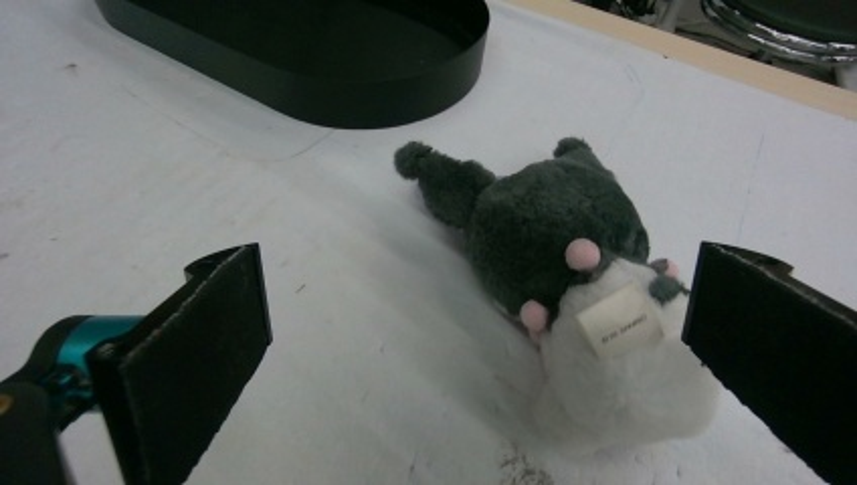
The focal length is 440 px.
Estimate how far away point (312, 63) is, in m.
0.275
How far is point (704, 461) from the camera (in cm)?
14.5
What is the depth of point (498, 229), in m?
0.145
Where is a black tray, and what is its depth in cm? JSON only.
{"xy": [348, 63], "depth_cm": 27.6}
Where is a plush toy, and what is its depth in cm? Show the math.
Location: (548, 223)
Opposite edges: (509, 312), (645, 236)
Span in pixels = sqrt((645 - 509)**2 + (312 - 236)**2) = 156 px
True span ~ 5.1 cm
Distance = focal length * true span / span in pixels = 440 * 5.1 / 156 = 14.4 cm
